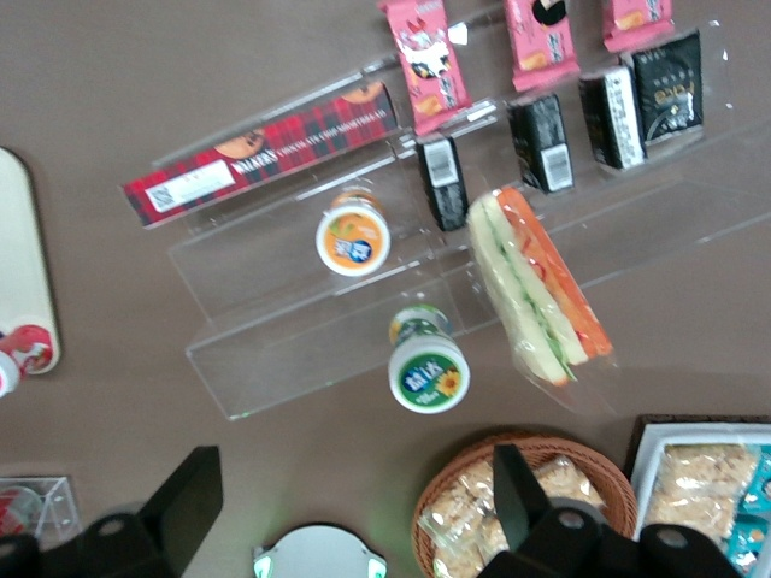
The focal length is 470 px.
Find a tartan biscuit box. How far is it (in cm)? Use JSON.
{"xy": [354, 119], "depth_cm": 37.3}
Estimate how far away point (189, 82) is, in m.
0.465
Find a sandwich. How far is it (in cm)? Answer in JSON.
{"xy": [555, 334], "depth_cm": 30.3}
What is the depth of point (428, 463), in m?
0.626
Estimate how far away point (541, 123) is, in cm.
34.8
